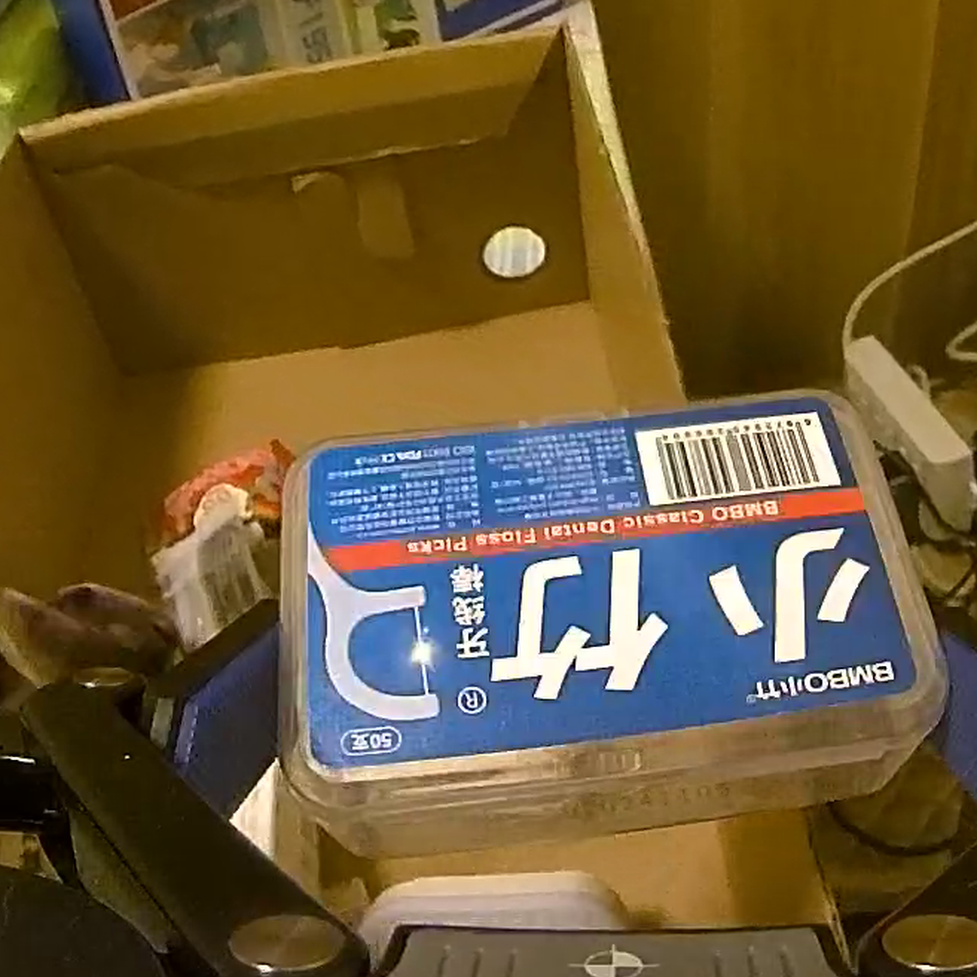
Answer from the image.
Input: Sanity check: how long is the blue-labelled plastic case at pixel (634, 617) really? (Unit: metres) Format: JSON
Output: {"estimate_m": 0.074}
